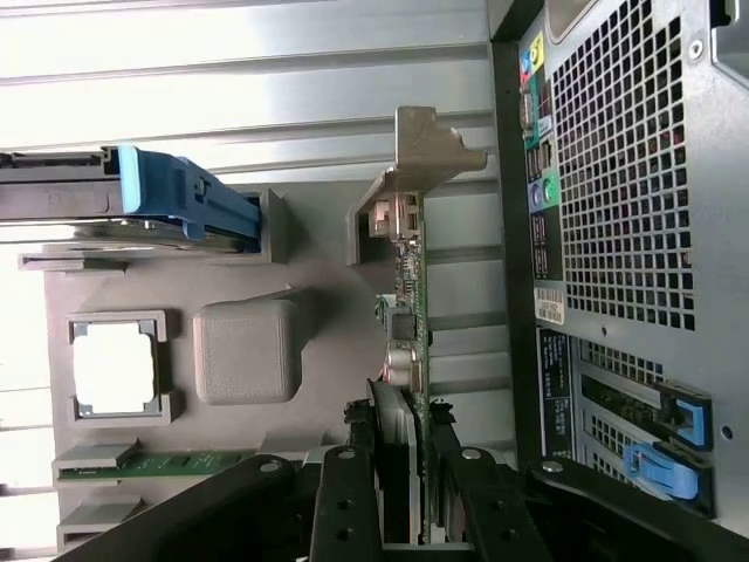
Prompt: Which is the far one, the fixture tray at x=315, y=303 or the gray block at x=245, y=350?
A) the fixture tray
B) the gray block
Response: A

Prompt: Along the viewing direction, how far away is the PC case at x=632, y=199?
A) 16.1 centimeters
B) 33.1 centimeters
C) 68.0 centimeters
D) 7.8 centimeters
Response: A

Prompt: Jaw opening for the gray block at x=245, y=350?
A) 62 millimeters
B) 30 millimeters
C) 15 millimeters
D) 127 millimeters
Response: B

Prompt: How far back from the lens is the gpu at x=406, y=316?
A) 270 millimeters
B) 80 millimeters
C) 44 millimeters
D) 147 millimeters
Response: D

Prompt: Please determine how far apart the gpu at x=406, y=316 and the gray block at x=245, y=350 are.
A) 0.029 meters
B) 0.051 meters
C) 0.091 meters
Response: B

